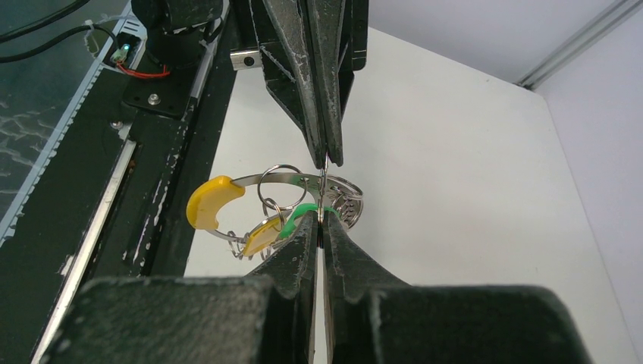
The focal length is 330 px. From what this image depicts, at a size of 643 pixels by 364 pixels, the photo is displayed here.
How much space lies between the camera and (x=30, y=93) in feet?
1.178

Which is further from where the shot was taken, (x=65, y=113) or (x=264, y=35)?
(x=65, y=113)

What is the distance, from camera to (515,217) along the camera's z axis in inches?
22.18

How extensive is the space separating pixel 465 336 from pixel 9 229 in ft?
1.337

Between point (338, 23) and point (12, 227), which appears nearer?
point (338, 23)

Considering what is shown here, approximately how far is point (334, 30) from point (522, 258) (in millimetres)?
536

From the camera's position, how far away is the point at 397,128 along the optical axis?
0.554 metres

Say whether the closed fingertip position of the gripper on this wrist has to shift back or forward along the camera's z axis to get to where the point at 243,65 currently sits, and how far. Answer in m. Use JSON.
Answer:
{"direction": "forward", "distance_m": 0.042}

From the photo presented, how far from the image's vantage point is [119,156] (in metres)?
0.365

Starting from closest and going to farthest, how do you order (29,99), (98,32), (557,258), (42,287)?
1. (42,287)
2. (29,99)
3. (98,32)
4. (557,258)

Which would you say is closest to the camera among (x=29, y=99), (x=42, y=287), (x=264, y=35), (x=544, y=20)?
(x=264, y=35)

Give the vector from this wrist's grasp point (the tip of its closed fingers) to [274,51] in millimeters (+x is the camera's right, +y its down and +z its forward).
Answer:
(-25, -86, 23)

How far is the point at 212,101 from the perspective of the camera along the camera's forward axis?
0.452 metres

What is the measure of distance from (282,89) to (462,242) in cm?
41.8

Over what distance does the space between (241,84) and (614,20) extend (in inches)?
30.13

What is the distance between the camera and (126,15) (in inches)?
17.87

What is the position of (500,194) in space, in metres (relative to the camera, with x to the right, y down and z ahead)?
(0.311, 0.022, 0.575)

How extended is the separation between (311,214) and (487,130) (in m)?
0.619

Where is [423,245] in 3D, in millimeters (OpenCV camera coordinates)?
(142, 90, 467)

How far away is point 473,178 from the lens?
0.568 meters

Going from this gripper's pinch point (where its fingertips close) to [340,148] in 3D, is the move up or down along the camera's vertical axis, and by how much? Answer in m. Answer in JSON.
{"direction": "up", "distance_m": 0.031}

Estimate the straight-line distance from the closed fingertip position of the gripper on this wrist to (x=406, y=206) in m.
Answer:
0.361

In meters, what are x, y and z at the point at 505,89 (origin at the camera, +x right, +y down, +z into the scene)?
(0.414, -0.213, 0.741)

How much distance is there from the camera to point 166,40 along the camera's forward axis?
0.393 meters

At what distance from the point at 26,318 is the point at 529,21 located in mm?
943

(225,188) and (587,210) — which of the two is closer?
(225,188)

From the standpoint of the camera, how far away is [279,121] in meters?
0.472
